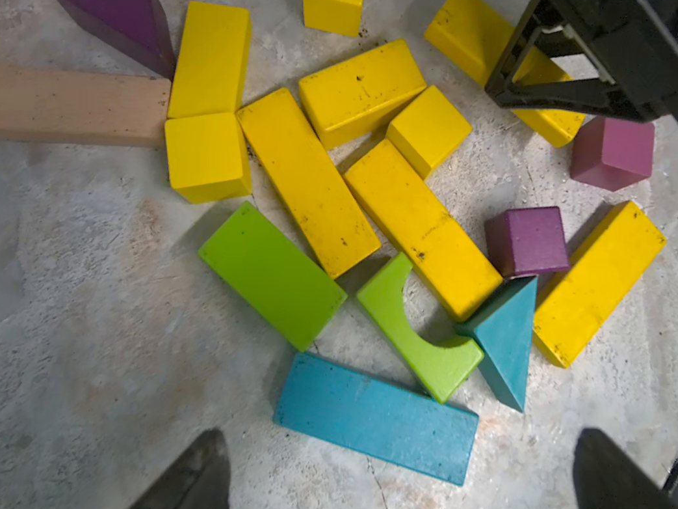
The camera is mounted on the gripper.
Is the teal block at pixel (346, 409) inside 20 centimetres of the manipulator's finger tips? yes
How far must I push the gripper forward so the fingertips line up with the purple triangle at pixel (116, 7)? 15.3 centimetres more.
image from the wrist: is it up or down to get on the purple triangle at pixel (116, 7) Move up in the image.
If the gripper were to line up with the purple triangle at pixel (116, 7), would it shift left or right? I'm going with left.
